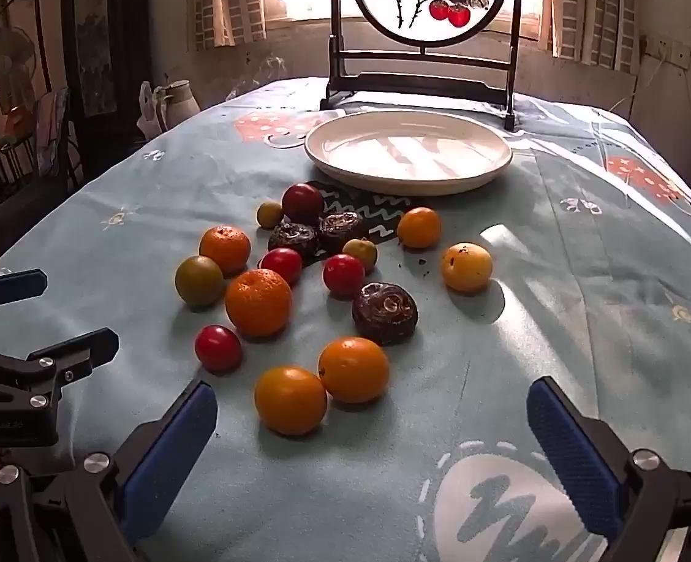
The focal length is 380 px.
Please determine how far apart the spot at pixel (536, 453) and the white plate located at (408, 151) are. Answer in a sentence.
The distance separating the spot at pixel (536, 453) and the white plate located at (408, 151) is roughly 16.0 inches.
Please determine how far apart the spot at pixel (312, 92) and the spot at pixel (285, 456) are. Answer in a sentence.
The distance separating the spot at pixel (312, 92) and the spot at pixel (285, 456) is roughly 31.1 inches.
Please determine how far apart the spot at pixel (231, 8) and the spot at pixel (551, 423) are. Answer in a sentence.
The distance separating the spot at pixel (231, 8) and the spot at pixel (551, 423) is roughly 60.4 inches.
Please determine how far apart the spot at pixel (121, 35) and the spot at pixel (268, 304) are. Answer in a sentence.
The distance separating the spot at pixel (121, 35) and the spot at pixel (268, 304) is roughly 67.4 inches.
